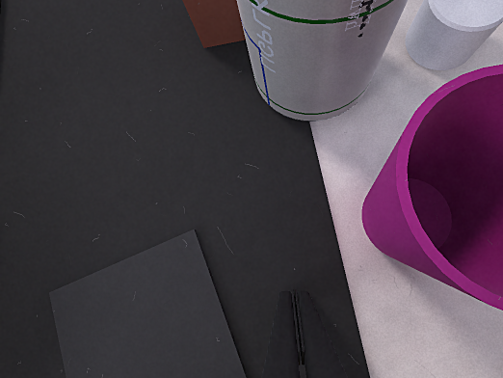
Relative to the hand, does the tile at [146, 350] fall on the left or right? Left, that's it.
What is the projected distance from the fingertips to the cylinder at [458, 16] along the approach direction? 4.1 centimetres from the fingertips.
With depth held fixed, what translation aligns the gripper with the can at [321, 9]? About 0.4 centimetres to the right and 12.5 centimetres up.
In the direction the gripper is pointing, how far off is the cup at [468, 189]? About 0.6 centimetres, forward only.
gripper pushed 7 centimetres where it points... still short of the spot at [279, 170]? no
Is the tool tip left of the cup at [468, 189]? yes
